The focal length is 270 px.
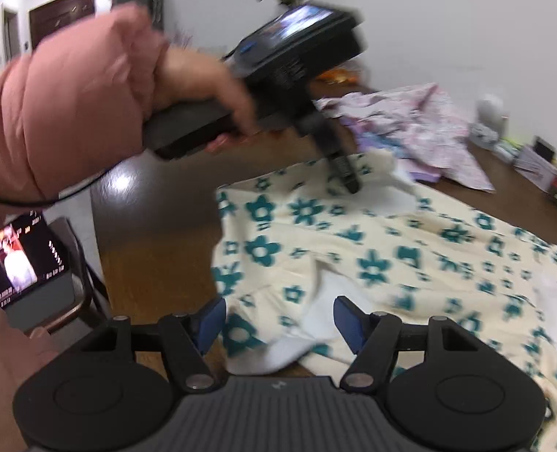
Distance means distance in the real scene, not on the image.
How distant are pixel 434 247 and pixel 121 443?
0.876 feet

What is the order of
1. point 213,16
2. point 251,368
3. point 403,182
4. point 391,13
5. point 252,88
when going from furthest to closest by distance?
point 213,16 → point 391,13 → point 403,182 → point 252,88 → point 251,368

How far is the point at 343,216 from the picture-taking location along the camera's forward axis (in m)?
0.252

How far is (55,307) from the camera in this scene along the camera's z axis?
40.6 centimetres

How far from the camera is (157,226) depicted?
0.249 m

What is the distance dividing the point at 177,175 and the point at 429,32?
73.3cm

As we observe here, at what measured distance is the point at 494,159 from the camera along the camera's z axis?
17.15 inches

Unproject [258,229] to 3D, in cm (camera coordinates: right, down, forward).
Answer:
(-1.8, 0.3, 24.0)

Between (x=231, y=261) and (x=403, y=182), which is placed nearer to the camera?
(x=231, y=261)

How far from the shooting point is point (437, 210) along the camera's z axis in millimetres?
279

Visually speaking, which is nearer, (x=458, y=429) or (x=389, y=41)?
(x=458, y=429)

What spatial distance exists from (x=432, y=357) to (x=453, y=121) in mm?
518

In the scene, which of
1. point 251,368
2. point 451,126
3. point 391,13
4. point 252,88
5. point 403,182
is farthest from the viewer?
point 391,13

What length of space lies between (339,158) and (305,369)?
0.172 m

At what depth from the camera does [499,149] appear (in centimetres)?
45.3

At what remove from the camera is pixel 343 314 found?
11.6 centimetres

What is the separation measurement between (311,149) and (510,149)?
1.607 feet

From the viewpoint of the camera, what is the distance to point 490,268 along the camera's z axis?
21.3 cm

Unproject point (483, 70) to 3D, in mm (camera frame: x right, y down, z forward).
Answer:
(502, -392, 446)

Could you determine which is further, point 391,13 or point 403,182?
point 391,13

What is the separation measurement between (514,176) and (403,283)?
1.508 ft

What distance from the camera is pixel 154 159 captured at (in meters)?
0.340

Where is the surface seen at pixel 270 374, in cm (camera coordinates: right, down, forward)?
(-0.5, 9.4, 15.4)
